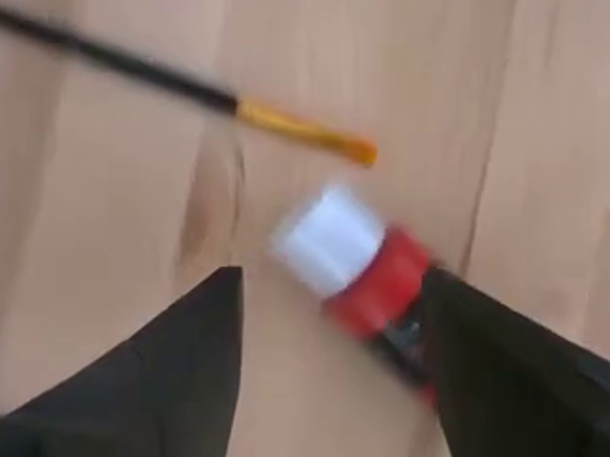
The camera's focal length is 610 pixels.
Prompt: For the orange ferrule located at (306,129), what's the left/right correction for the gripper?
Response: 4 mm left.

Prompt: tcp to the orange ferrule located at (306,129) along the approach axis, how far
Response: 84 mm.

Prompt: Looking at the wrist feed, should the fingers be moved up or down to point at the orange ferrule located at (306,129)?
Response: Up.

